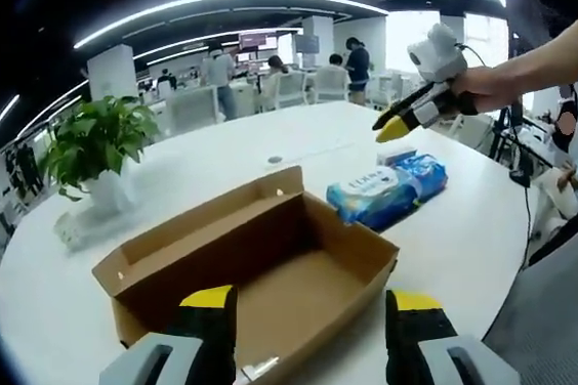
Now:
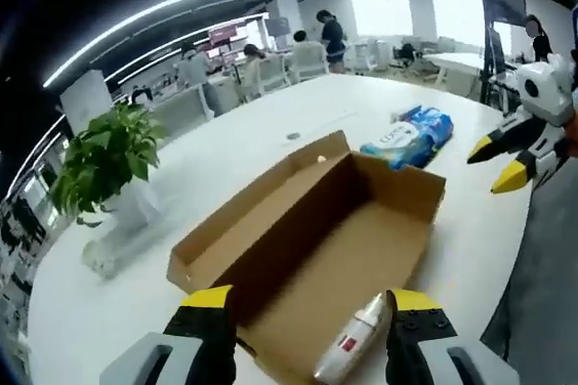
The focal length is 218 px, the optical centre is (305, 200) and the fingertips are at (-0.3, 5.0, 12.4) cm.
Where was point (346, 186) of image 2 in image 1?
[294, 227]
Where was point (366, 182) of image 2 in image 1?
[314, 229]
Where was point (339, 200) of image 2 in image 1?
[282, 241]
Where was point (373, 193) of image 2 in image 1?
[322, 241]
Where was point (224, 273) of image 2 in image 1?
[142, 281]
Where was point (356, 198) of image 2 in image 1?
[303, 242]
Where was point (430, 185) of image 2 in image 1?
[379, 251]
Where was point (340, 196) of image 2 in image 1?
[283, 237]
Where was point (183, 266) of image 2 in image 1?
[125, 264]
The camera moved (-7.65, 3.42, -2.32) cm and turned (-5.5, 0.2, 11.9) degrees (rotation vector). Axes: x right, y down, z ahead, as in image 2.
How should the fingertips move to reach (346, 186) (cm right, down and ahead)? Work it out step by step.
Same point in image 1: (294, 227)
Lens distortion: small
With the camera's turn undone = (294, 227) rotated by (5.5, -0.2, -11.9) degrees = (297, 208)
Shift in x = 297 - 346 = -49 px
Pixels from centre = 297 - 305 = -8 px
Depth = (focal length * move right - pixels from centre * move ahead) / shift = (218 * (-7.65) - (-8) * (-2.32)) / (-49) = (-1667.7 - 18.56) / (-49) = -1686.26 / (-49) = 34.4 cm
Right of the camera ~ 6.7 cm
Down from the camera ~ -2.1 cm
Offset = (right, down, depth) - fingertips = (6.7, -2.1, 34.4) - (-0.3, 5.0, 12.4) = (7.0, -7.1, 22.0) cm
Is that point where the fingertips would close? no
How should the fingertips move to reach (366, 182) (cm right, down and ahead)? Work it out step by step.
Same point in image 1: (314, 229)
Lens distortion: small
With the camera's turn undone = (314, 229) rotated by (5.5, -0.2, -11.9) degrees = (317, 206)
Shift in x = 317 - 366 = -49 px
Pixels from centre = 317 - 305 = 12 px
Depth = (focal length * move right - pixels from centre * move ahead) / shift = (218 * (-7.65) - 12 * (-2.32)) / (-49) = (-1667.7 - (-27.84)) / (-49) = -1639.86 / (-49) = 33.5 cm
Right of the camera ~ 9.6 cm
Down from the camera ~ -2.8 cm
Offset = (right, down, depth) - fingertips = (9.6, -2.8, 33.5) - (-0.3, 5.0, 12.4) = (9.9, -7.8, 21.1) cm
Is that point where the fingertips would close? no
